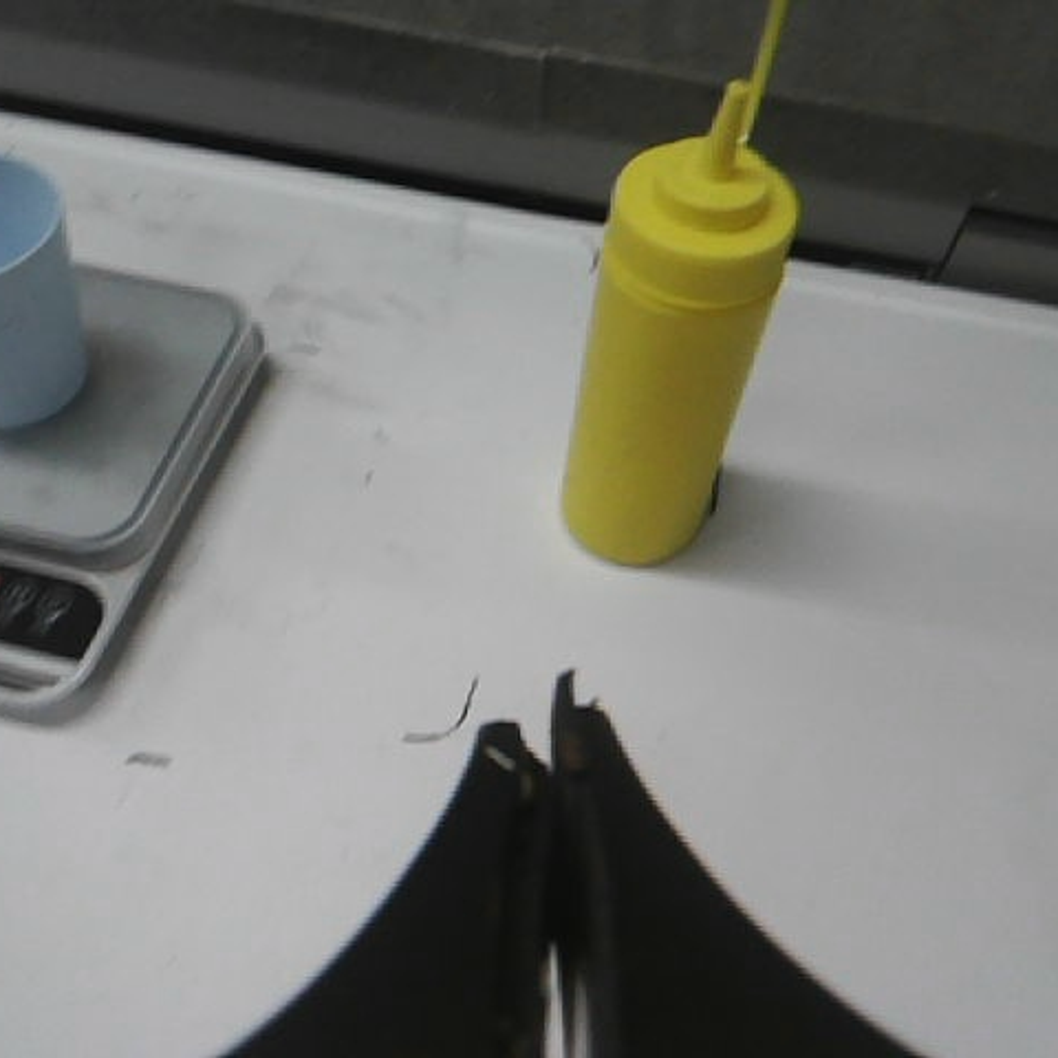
Input: Estimate the camera's range to the bottle. (Unit: mm) Just the number.
Output: 334
Input: Looking at the picture, what's the actual width of the bottle? (Unit: mm) Just the number.
Output: 57
